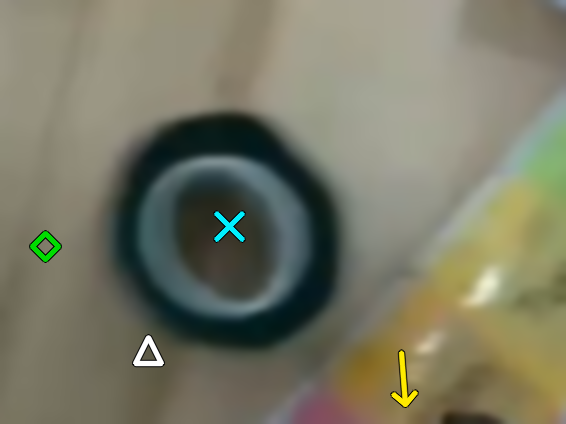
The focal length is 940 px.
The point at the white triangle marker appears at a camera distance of twenty-five centimetres.
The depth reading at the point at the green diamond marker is twenty-five centimetres.
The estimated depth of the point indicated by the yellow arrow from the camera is twenty-three centimetres.
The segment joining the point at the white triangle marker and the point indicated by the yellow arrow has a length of seven centimetres.
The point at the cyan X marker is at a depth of twenty-five centimetres.
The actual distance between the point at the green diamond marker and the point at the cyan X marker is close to five centimetres.
